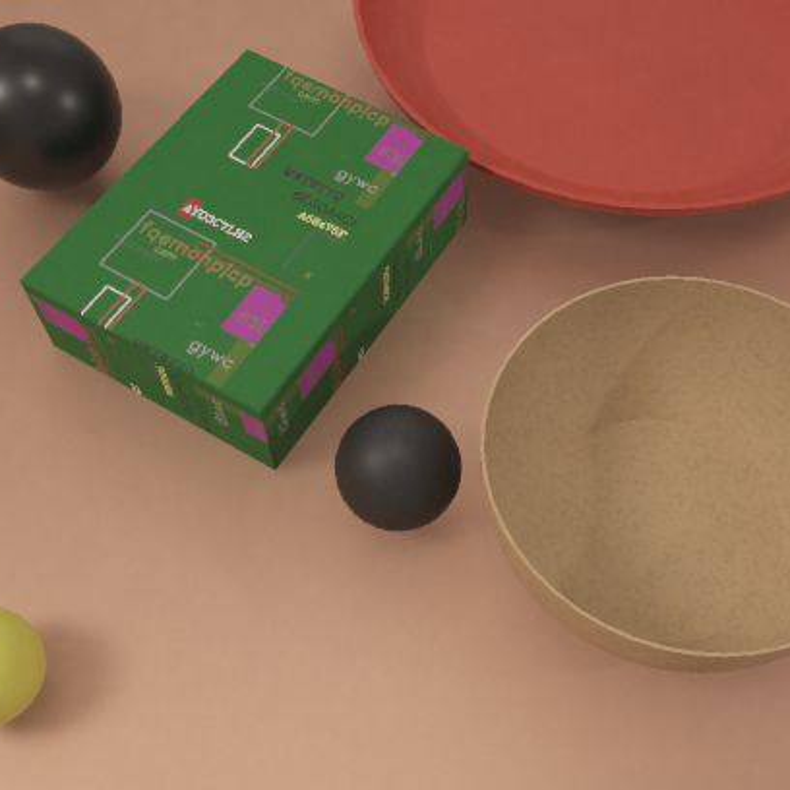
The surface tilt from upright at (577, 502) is 90 degrees.
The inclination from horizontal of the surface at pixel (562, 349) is 76 degrees.
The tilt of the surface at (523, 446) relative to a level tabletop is 57 degrees.
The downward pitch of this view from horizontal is 58 degrees.
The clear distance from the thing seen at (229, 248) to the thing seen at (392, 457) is 0.9 inches.
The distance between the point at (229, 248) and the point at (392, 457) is 4.3 inches.
